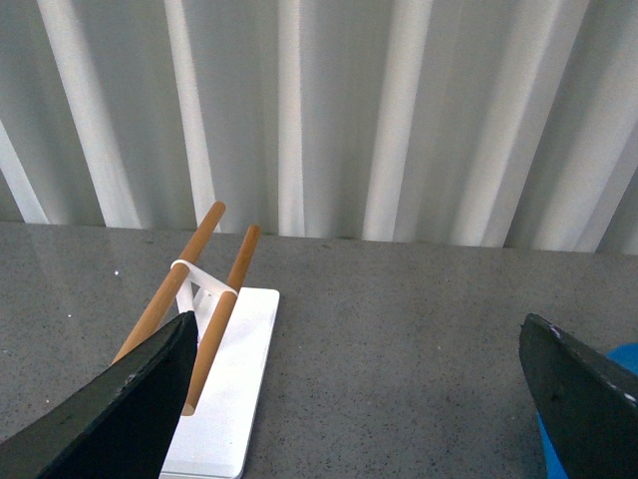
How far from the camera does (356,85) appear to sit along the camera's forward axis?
1.876 ft

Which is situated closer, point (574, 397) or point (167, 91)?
point (574, 397)

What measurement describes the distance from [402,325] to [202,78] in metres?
0.422

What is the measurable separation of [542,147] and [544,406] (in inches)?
25.33

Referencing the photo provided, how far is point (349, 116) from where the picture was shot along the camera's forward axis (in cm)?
59.7

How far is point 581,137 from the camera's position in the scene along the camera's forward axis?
1.951 ft

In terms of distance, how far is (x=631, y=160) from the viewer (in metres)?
0.600

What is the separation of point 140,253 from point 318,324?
1.049ft

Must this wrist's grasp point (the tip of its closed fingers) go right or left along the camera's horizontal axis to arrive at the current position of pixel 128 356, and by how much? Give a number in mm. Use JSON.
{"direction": "left", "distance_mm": 48}

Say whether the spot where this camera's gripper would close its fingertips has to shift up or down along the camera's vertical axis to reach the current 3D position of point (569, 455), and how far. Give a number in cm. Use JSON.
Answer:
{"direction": "down", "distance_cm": 2.3}

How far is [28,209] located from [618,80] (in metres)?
0.936

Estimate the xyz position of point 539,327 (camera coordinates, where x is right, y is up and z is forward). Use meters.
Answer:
(0.052, -0.019, 0.093)

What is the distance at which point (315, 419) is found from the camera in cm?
38.8

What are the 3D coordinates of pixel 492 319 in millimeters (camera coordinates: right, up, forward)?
(230, -98, 524)

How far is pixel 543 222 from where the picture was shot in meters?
0.685

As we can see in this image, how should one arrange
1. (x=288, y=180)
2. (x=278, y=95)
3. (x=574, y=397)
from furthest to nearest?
(x=288, y=180) → (x=278, y=95) → (x=574, y=397)

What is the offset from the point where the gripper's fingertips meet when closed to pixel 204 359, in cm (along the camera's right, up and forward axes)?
(-9.3, -6.3, 19.3)

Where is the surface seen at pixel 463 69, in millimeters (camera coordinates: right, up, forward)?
(201, 246, 550)

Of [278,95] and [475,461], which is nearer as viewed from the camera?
[475,461]

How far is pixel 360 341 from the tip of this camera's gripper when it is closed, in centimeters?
39.1

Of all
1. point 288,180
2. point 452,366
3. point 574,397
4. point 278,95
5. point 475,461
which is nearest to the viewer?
point 574,397

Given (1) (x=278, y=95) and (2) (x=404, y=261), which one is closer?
(1) (x=278, y=95)

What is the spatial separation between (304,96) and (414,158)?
190 mm

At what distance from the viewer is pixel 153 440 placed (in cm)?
8.0

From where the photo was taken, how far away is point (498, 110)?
57.2 cm

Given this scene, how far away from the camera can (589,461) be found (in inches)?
3.07

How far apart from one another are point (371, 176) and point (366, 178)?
1.3 cm
